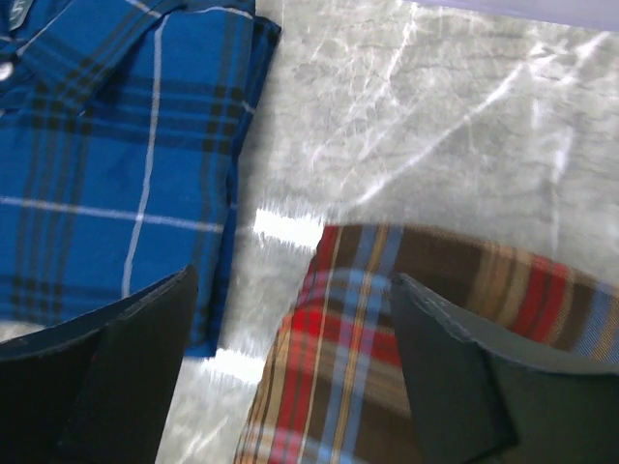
the blue shirt seen at (116, 174) depth estimate: 22 centimeters.
measured depth of the surface at (488, 363): 7 centimeters.
distance camera to the surface at (99, 57): 21 centimeters.
the surface at (187, 78) range from camera: 21 centimeters.
